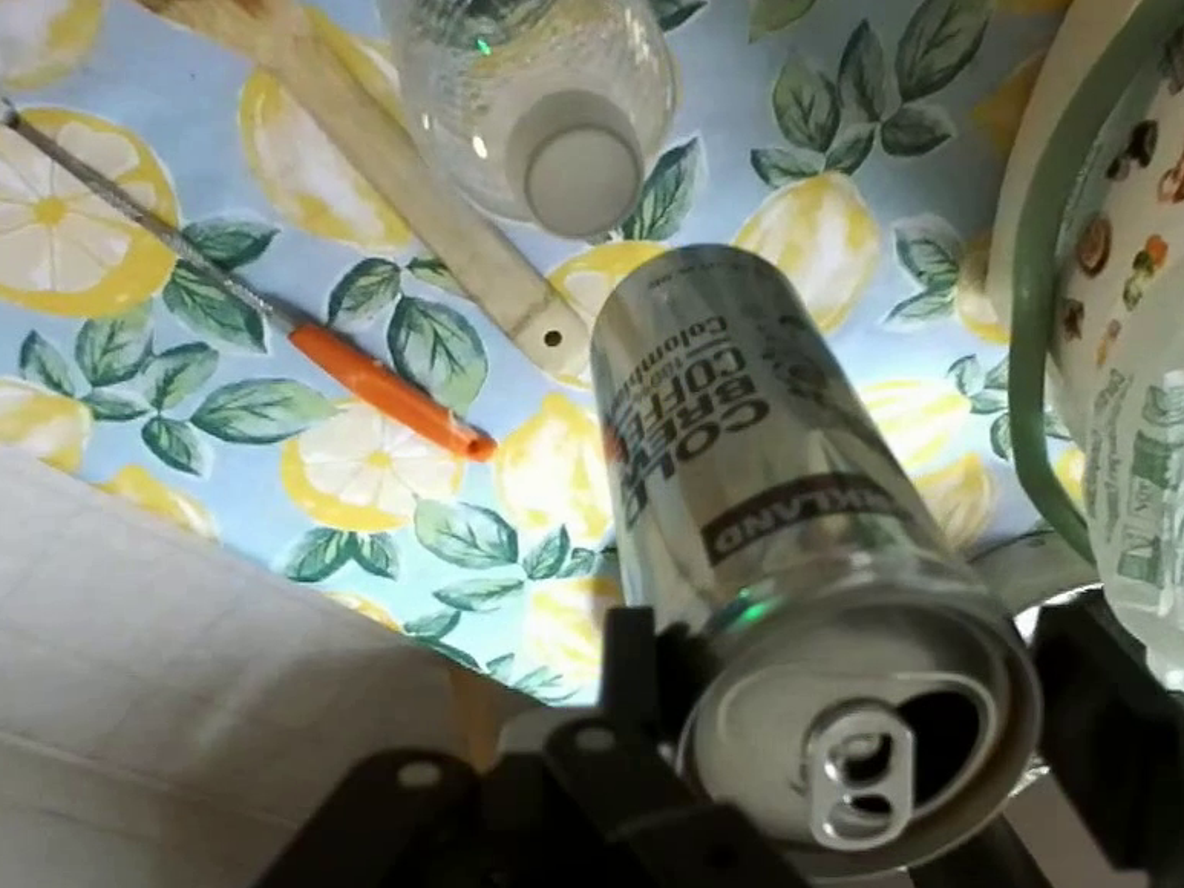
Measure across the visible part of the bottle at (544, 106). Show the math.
Real size ≈ 6.6 cm
Edge pixels: (403, 106), (677, 106)
Size in pixels = 677 − 403 = 274 px
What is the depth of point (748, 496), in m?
0.17
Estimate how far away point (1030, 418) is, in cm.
45.4
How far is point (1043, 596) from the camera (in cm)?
60.9
